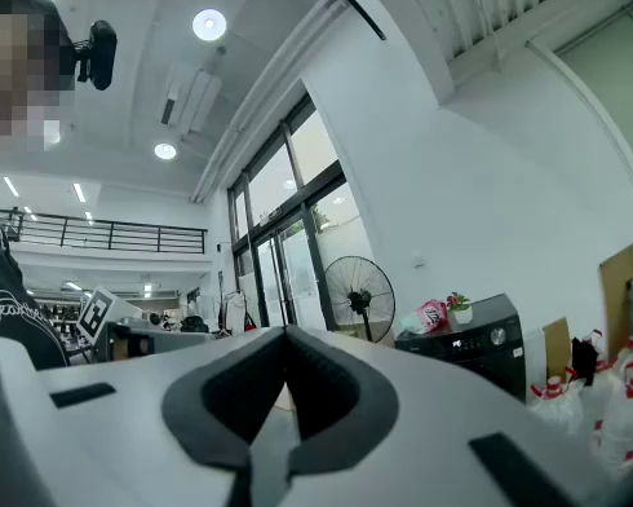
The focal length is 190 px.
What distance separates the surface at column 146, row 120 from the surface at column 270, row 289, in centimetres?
431.4

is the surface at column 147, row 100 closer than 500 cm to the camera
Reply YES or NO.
YES

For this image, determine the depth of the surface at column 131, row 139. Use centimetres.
266.3

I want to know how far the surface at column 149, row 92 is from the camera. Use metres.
2.052

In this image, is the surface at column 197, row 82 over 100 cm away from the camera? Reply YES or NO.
YES

